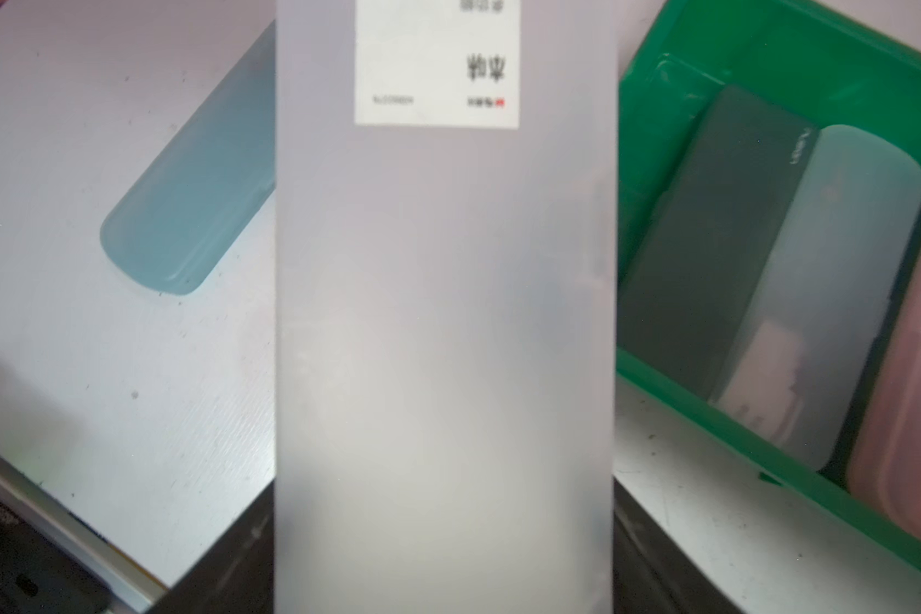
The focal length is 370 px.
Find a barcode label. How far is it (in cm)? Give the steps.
Pixel: (438, 9)
Opposite edges: (356, 40), (520, 42)
Size in pixels = √((520 − 356)² + (42 − 40)²) = 164 px
True size ≈ 3.4 cm
Depth = focal length × true size / size in pixels = 370 × 3.4 / 164 = 7.7 cm
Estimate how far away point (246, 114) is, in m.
0.26
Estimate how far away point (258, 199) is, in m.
0.27
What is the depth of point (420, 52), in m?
0.08
